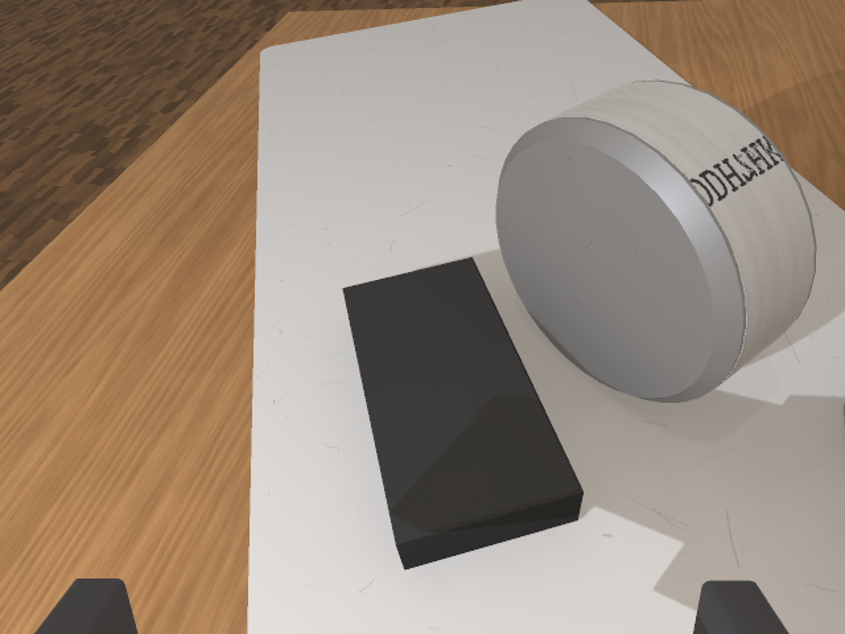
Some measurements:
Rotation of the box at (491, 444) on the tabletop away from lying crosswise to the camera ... 77 deg
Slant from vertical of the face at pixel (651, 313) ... 0 deg
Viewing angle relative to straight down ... 44 deg
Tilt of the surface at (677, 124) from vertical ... 80 deg
